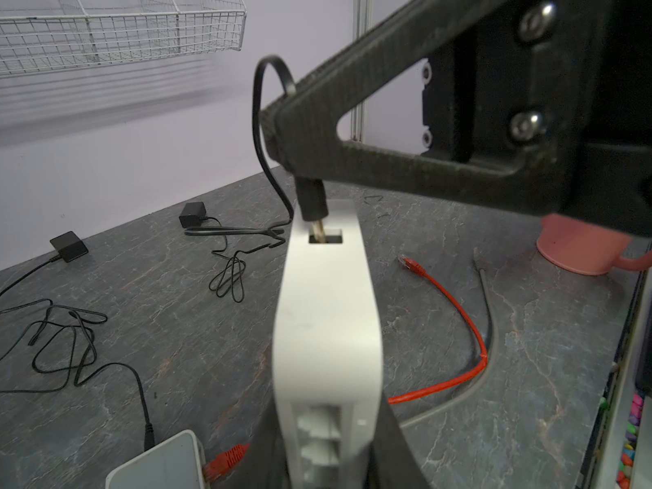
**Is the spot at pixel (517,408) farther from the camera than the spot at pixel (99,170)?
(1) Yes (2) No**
2

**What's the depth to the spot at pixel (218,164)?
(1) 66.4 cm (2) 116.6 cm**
1

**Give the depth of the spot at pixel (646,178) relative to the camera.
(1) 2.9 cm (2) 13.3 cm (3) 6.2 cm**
3

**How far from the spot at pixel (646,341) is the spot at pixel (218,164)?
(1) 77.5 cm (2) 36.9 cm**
1

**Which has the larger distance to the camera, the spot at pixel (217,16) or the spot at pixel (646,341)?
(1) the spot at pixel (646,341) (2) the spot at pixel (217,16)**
2

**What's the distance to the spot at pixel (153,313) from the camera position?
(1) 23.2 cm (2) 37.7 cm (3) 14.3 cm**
2

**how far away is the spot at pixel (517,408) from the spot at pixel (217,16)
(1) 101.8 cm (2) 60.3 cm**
2

